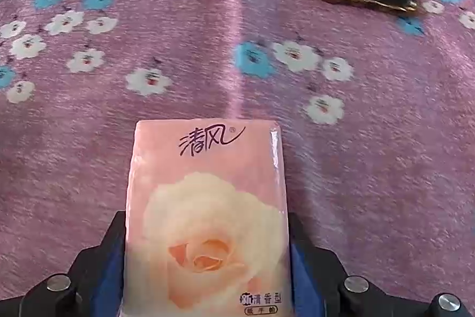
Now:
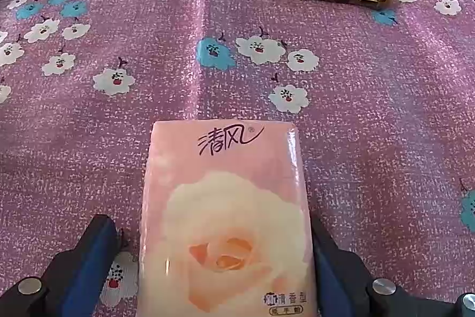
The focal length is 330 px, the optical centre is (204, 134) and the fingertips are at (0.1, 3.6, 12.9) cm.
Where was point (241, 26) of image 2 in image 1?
[277, 30]
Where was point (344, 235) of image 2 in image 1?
[372, 248]
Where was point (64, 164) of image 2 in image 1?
[100, 173]
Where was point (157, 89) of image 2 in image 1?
[195, 93]
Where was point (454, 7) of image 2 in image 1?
out of view
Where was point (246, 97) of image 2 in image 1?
[285, 108]
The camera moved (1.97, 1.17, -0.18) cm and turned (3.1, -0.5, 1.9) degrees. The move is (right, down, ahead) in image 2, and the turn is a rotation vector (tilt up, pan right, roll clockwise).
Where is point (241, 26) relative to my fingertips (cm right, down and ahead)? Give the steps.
In image 1: (277, 30)
Lens distortion: small
Without the rotation = (277, 30) rotated by (-3.1, 0.5, -1.9) degrees = (276, 47)
Shift in x = 276 − 241 = 35 px
Pixels from centre = 276 − 204 = 72 px
Depth = (focal length × move right − pixels from centre × move ahead) ÷ shift = (330 × 1.97 − 72 × (-0.18)) ÷ 35 = (650.1 − (-12.96)) ÷ 35 = 663.06 ÷ 35 = 18.9 cm
Right of the camera ≈ 2.2 cm
Down from the camera ≈ -6.4 cm
From the fingertips = (right, down, depth) − fingertips = (2.2, -6.4, 18.9) − (0.1, 3.6, 12.9) = (2.1, -10.0, 6.0) cm
Is that point where the fingertips would close? no
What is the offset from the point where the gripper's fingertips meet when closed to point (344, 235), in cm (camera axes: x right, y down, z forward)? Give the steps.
In image 1: (372, 248)
Lens distortion: too large to triangulate
Depth ≈ 11.7 cm
Right of the camera ≈ 5.5 cm
Down from the camera ≈ 4.0 cm
From the fingertips = (right, down, depth) − fingertips = (5.5, 4.0, 11.7) − (0.1, 3.6, 12.9) = (5.4, 0.4, -1.2) cm
Is that point where the fingertips would close? no
